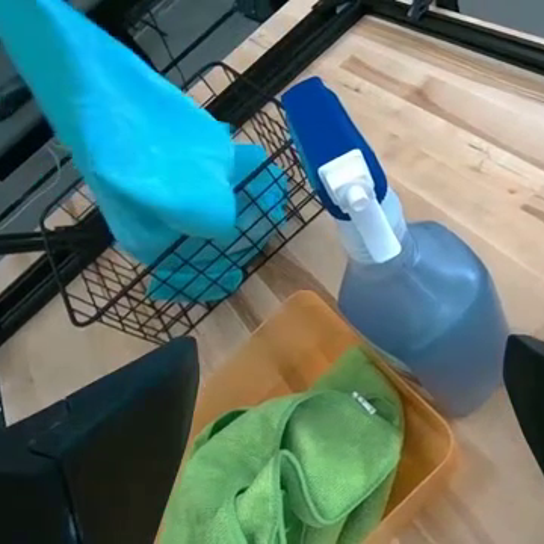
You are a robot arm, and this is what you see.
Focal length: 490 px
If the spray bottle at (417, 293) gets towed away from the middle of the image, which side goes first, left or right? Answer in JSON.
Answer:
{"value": "right"}
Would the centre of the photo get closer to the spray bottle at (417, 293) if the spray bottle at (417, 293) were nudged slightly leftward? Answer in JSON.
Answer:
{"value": "yes"}
